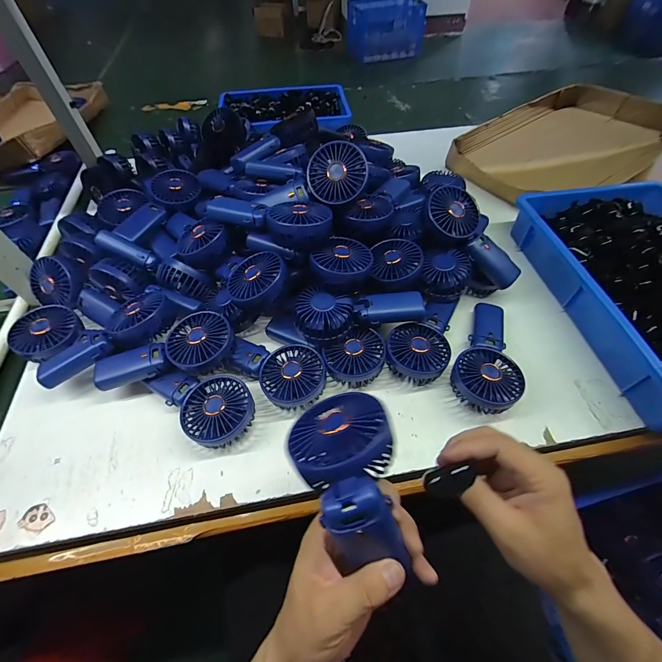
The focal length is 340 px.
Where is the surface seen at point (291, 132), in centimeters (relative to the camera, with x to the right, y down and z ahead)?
(-7.3, -36.5, 61.2)

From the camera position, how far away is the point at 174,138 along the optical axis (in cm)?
77.8

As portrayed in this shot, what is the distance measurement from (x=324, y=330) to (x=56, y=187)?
82.1cm

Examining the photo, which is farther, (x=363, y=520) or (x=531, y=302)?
(x=531, y=302)

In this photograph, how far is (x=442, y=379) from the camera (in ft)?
1.583

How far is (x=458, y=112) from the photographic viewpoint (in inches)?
42.76

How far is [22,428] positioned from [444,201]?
0.678 m

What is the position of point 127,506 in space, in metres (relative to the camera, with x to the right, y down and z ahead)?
(-0.237, 0.204, 0.398)

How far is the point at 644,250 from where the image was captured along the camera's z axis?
51.6 centimetres

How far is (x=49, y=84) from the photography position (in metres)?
0.722

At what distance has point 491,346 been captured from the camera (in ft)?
1.572

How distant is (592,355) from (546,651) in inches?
15.26

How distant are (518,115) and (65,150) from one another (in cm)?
123.3

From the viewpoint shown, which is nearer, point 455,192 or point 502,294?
point 455,192

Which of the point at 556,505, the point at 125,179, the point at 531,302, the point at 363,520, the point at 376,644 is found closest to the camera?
the point at 363,520

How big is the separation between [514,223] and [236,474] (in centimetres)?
64.8

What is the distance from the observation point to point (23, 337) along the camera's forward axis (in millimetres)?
492

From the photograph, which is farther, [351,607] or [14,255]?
[14,255]

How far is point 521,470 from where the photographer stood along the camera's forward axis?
0.835 feet

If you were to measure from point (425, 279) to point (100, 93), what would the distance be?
1.339 m

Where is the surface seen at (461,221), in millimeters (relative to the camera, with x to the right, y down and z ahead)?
(200, -169, 514)

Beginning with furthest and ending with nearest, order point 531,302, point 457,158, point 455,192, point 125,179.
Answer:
1. point 457,158
2. point 125,179
3. point 531,302
4. point 455,192

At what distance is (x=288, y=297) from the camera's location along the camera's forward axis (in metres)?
0.527
